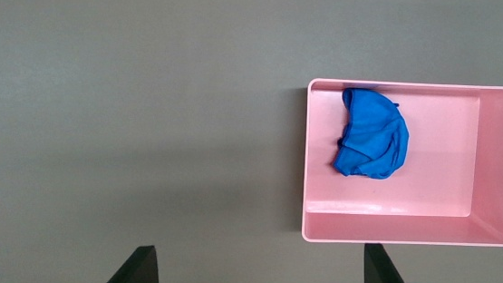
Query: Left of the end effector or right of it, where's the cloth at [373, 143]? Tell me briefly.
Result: My answer: right.
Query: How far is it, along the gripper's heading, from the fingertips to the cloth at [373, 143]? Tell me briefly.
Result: Approximately 15.9in.
